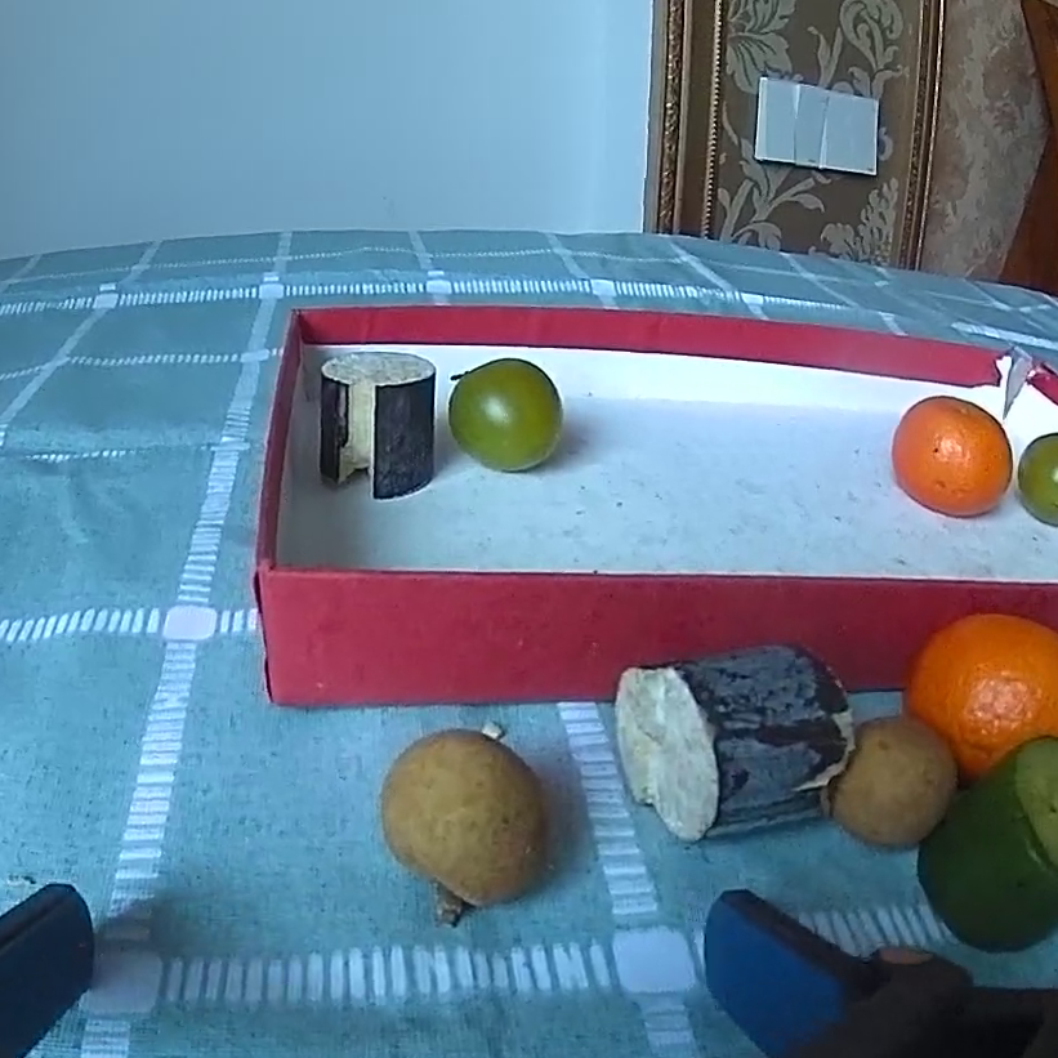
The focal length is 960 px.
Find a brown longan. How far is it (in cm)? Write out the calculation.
Position in the image: (464, 815)
Opposite edges: (408, 746), (527, 892)
Span in pixels = √((527 − 408)² + (892 − 746)²) = 188 px
Physical span ≈ 3.1 cm
Distance from the camera = focal length × physical span / span in pixels = 960 × 3.1 / 188 = 15.8 cm
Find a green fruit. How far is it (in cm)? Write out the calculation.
Position in the image: (507, 415)
Opposite edges: (447, 415), (563, 415)
Span in pixels = 563 − 447 = 116 px
Physical span ≈ 3.4 cm
Distance from the camera = focal length × physical span / span in pixels = 960 × 3.4 / 116 = 28.1 cm
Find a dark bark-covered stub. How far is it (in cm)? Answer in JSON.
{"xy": [739, 741], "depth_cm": 15.3}
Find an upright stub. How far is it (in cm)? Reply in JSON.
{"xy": [378, 425], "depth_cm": 26.1}
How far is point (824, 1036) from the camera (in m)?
0.08
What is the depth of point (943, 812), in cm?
15.6
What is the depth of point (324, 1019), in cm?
14.1
